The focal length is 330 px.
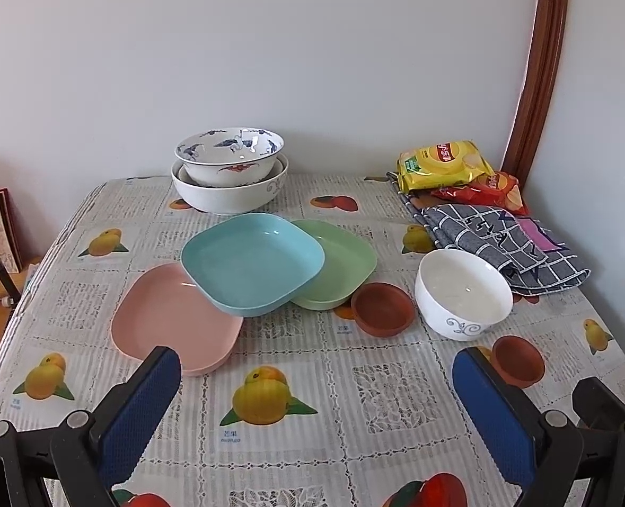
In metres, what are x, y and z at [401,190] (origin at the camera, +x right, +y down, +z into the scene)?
(0.175, -0.125, 0.622)

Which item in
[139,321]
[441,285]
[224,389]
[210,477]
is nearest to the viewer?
[210,477]

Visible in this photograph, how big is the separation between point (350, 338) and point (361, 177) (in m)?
0.418

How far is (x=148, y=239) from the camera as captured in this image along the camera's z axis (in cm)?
44.8

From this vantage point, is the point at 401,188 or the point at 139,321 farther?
the point at 401,188

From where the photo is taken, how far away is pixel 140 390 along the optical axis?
0.077m

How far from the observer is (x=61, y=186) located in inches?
22.50

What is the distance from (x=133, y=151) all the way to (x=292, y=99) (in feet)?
1.110

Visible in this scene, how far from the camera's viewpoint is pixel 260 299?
335 mm

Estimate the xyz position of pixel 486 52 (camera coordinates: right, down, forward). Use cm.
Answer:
(38.8, -45.5, 55.5)

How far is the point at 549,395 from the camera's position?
0.283 meters

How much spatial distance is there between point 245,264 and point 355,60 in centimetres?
45.6

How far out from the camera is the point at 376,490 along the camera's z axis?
217 millimetres

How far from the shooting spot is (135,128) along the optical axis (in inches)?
21.63

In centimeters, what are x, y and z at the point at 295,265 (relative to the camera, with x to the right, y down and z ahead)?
(-2.0, 1.4, 37.4)

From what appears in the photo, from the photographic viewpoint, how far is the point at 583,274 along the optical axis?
1.337 ft

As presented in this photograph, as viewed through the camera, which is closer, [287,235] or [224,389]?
[224,389]

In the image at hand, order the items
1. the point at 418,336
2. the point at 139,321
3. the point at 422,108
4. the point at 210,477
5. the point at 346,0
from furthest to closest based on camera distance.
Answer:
1. the point at 422,108
2. the point at 346,0
3. the point at 418,336
4. the point at 139,321
5. the point at 210,477

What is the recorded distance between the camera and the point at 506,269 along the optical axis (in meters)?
0.429

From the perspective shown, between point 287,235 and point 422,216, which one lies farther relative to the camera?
point 422,216

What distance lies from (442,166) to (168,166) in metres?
0.542

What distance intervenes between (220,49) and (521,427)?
64.6cm

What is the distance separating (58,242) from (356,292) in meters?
0.482
